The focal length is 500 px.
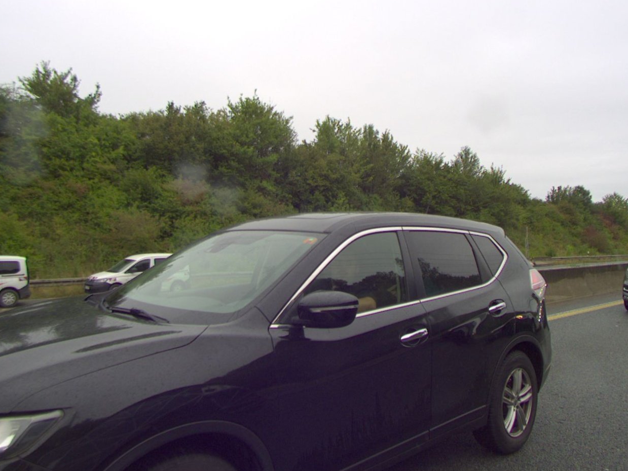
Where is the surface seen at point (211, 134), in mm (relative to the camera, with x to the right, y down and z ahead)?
(-7684, -7223, 37156)

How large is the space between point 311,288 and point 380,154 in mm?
50215

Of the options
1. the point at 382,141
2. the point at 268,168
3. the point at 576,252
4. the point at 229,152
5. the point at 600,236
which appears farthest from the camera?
the point at 600,236

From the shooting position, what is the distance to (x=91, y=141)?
3259cm

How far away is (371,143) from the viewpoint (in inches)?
2036

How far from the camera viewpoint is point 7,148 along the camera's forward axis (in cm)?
3024

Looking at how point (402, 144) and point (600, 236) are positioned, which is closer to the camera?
point (402, 144)

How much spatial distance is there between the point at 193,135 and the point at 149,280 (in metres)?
41.6

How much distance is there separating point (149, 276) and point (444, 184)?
53596 millimetres

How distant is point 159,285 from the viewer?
3317 millimetres

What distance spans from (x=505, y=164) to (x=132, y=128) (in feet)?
159

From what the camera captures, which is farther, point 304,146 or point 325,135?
point 325,135

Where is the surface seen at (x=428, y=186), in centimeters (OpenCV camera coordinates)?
(1211, -507, 5431)

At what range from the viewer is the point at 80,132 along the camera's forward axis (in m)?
33.0

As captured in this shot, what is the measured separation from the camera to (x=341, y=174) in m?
44.3

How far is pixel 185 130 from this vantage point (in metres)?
35.9

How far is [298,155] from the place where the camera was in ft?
143

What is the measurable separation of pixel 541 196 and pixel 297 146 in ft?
157

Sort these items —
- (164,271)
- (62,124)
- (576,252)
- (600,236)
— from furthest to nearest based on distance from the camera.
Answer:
(600,236), (576,252), (62,124), (164,271)

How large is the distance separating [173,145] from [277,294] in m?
33.0

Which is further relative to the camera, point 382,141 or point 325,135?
point 382,141

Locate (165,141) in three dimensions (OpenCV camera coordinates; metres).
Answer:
(-10.30, -6.28, 34.64)

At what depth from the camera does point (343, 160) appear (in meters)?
47.8
